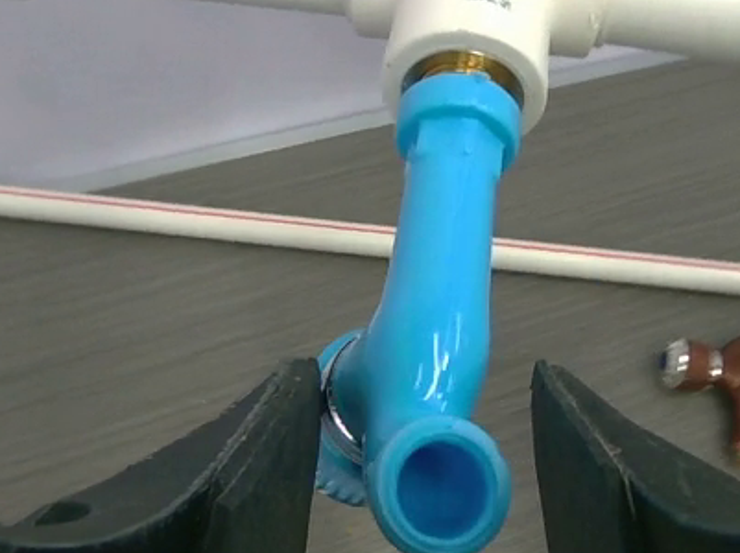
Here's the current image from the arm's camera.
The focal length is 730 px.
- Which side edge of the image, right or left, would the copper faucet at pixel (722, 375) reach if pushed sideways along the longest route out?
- Left
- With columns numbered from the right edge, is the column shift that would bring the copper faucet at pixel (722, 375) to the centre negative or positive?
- Positive
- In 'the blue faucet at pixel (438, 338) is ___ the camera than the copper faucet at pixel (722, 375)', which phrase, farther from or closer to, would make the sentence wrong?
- Farther from
